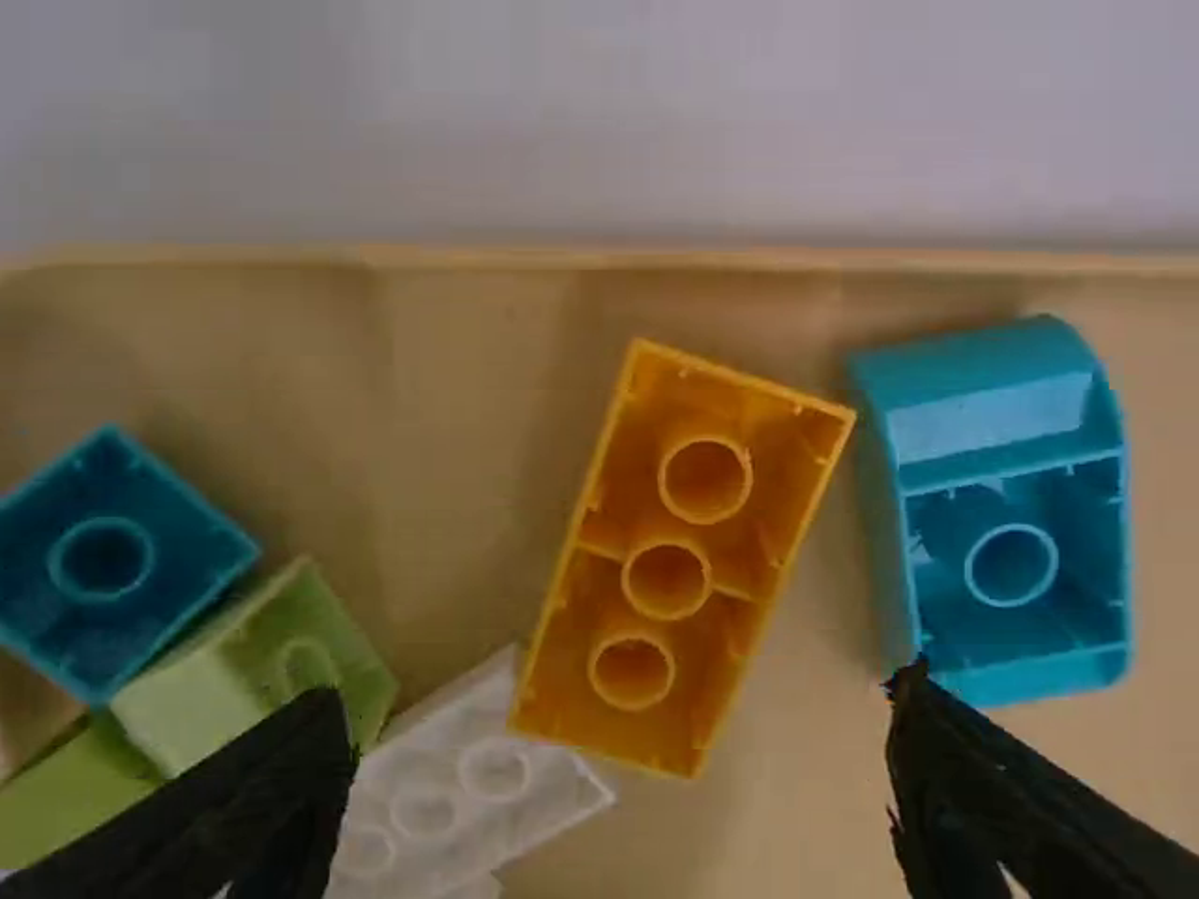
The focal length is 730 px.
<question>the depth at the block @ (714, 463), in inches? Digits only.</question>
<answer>4.4</answer>
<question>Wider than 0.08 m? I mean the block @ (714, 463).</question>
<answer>nope</answer>
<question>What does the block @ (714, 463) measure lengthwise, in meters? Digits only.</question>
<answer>0.064</answer>
